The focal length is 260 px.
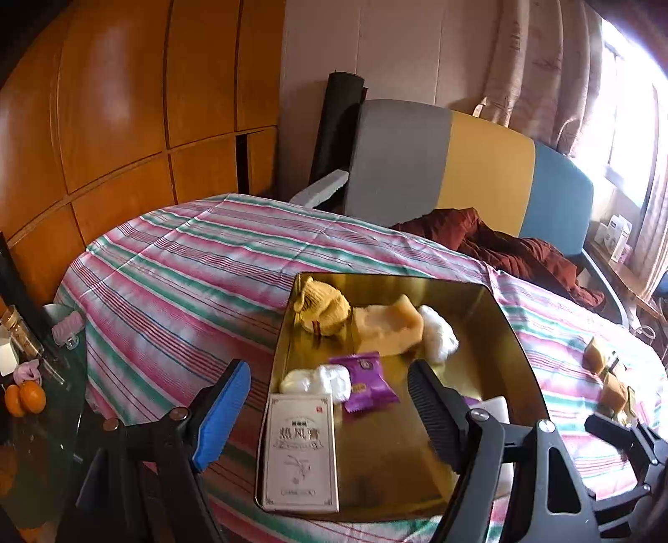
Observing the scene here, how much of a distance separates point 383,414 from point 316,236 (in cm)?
37.2

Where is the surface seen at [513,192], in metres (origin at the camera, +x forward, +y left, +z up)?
(0.770, -0.734, 0.395)

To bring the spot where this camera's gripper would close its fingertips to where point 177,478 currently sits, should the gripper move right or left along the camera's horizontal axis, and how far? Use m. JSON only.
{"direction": "left", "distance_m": 0.039}

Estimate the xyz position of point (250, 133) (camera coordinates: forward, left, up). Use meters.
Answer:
(1.006, 0.369, 0.749)

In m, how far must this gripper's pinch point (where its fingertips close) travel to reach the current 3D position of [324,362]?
0.164

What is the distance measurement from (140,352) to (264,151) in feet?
3.887

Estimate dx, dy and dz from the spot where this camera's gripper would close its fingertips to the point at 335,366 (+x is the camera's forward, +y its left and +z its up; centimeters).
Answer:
(11.2, -0.7, -3.7)

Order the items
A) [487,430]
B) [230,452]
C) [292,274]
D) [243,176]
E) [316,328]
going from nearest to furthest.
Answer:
1. [487,430]
2. [230,452]
3. [316,328]
4. [292,274]
5. [243,176]

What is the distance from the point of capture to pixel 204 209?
2.020 feet

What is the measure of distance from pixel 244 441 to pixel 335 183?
2.856 feet

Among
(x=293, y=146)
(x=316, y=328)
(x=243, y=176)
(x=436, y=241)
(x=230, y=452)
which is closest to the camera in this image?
(x=230, y=452)

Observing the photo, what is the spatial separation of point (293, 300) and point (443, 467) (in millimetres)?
249

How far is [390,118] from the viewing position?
2.791 ft

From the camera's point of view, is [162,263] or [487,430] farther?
[162,263]

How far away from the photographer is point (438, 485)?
0.573 ft

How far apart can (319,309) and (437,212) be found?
1.695 ft

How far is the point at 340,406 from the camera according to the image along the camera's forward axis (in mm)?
243

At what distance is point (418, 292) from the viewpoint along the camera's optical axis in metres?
0.344

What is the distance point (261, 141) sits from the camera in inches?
43.06

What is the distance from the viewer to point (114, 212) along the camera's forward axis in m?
0.539

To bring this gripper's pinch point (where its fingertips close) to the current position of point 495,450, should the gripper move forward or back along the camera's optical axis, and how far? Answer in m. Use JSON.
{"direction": "back", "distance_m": 0.078}

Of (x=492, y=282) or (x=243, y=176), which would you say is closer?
(x=492, y=282)

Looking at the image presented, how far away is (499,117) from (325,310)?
4.041 ft

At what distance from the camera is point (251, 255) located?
0.452 meters

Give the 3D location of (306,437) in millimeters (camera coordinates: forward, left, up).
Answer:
(168, 16, -108)

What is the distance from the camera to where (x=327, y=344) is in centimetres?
31.0

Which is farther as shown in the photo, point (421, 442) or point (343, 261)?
point (343, 261)
